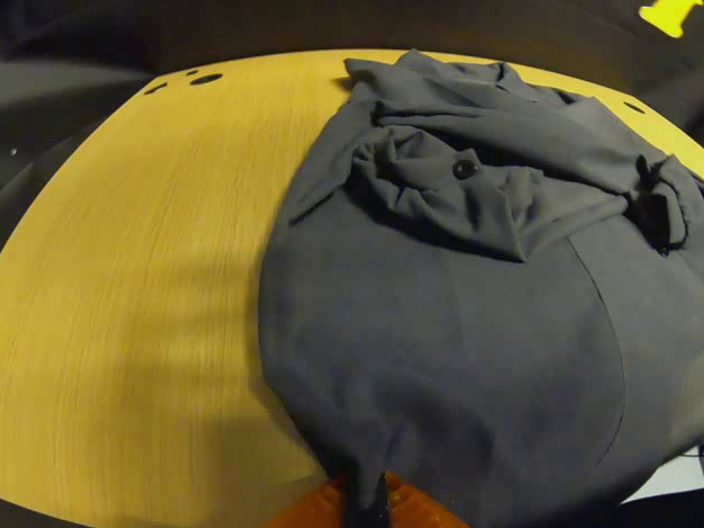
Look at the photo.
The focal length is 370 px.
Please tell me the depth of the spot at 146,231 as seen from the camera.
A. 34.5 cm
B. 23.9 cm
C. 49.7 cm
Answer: B. 23.9 cm
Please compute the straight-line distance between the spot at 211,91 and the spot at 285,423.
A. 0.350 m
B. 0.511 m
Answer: B. 0.511 m
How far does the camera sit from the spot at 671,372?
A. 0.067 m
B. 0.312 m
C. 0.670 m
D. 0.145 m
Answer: D. 0.145 m
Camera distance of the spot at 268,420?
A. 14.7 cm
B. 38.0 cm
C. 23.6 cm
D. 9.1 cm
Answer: A. 14.7 cm
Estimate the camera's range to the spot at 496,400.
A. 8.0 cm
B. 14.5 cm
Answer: B. 14.5 cm
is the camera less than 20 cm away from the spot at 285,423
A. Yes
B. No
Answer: A. Yes
